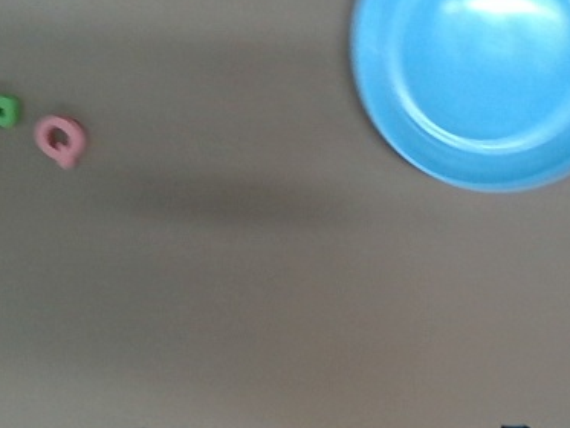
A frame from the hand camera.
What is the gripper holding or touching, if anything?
Nothing that can be seen.
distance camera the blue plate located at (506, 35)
Approximately 39 cm.
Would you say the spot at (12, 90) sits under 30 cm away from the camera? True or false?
False.
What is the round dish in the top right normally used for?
Serving or eating food.
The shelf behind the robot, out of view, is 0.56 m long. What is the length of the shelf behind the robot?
0.56 m
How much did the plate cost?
Can't tell from the photo.
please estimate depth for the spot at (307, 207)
Approximately 46 cm.
